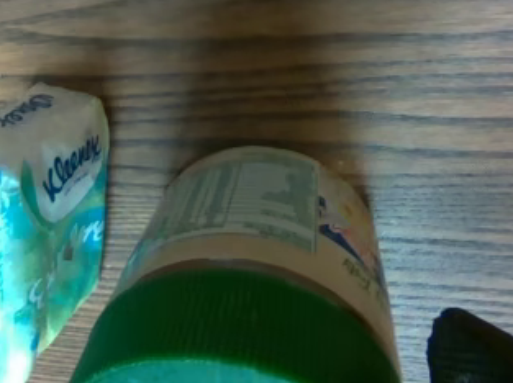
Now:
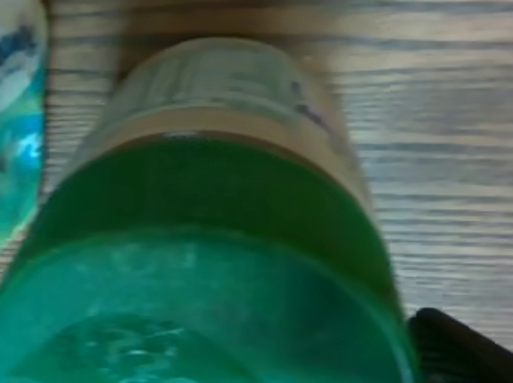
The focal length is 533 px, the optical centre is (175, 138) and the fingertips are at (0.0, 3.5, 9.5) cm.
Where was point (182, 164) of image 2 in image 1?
[214, 293]
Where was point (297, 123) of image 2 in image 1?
[317, 247]
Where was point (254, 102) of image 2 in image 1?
[281, 226]
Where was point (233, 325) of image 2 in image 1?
out of view
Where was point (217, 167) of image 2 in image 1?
[242, 299]
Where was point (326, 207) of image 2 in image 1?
[333, 335]
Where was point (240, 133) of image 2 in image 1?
[265, 261]
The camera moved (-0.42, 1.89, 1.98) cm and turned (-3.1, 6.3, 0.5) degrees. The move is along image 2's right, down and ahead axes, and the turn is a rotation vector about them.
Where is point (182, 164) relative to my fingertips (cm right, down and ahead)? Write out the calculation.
In image 1: (214, 293)
Lens distortion: small
Without the rotation = (214, 293) rotated by (3.1, -6.3, -0.5) degrees = (156, 262)
Shift in y = 262 - 164 = 98 px
Pixels from centre = 262 - 138 = 124 px
Depth = (focal length * move down - pixels from centre * move ahead) / shift = (533 * 1.89 - 124 * 1.98) / 98 = (1007.37 - 245.52) / 98 = 761.85 / 98 = 7.8 cm
Right of the camera = (x - centre x) * depth / focal length = (182 - 175) * 7.8 / 533 = 0.1 cm
Down from the camera = (y - centre y) * depth / focal length = (164 - 138) * 7.8 / 533 = 0.4 cm
From the fingertips = (right, down, depth) - fingertips = (0.1, 0.4, 7.8) - (0.0, 3.5, 9.5) = (0.1, -3.1, -1.7) cm
Would closing now pinch that exact spot? no
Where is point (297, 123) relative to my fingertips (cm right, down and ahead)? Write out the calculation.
In image 1: (317, 247)
Lens distortion: small
Without the rotation = (317, 247) rotated by (3.1, -6.3, -0.5) degrees = (256, 214)
Shift in y = 214 - 123 = 91 px
Pixels from centre = 214 - 138 = 76 px
Depth = (focal length * move down - pixels from centre * move ahead) / shift = (533 * 1.89 - 76 * 1.98) / 91 = (1007.37 - 150.48) / 91 = 856.89 / 91 = 9.4 cm
Right of the camera = (x - centre x) * depth / focal length = (297 - 175) * 9.4 / 533 = 2.2 cm
Down from the camera = (y - centre y) * depth / focal length = (123 - 138) * 9.4 / 533 = -0.3 cm
From the fingertips = (right, down, depth) - fingertips = (2.2, -0.3, 9.4) - (0.0, 3.5, 9.5) = (2.2, -3.8, -0.1) cm
Would closing now pinch that exact spot? no
